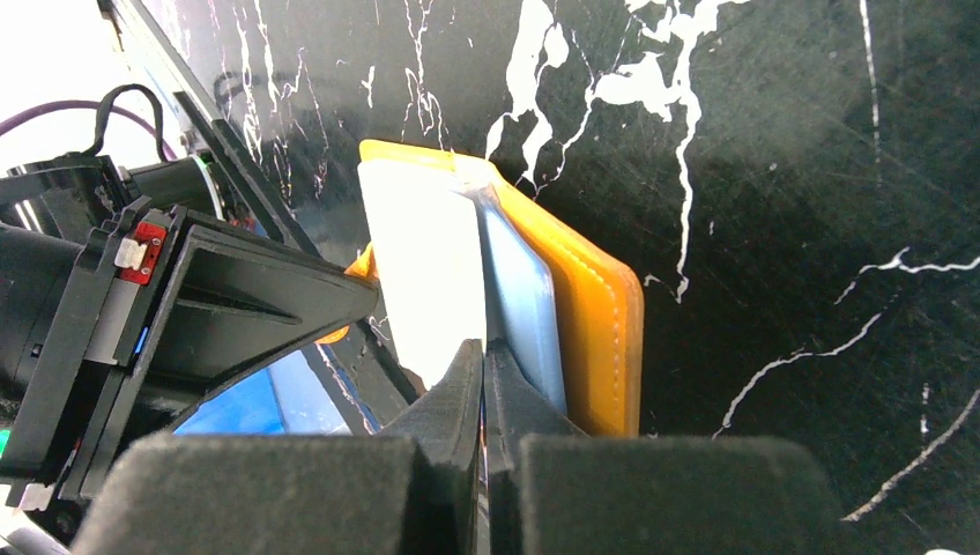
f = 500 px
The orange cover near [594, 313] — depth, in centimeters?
12.0
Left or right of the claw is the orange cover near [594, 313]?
right
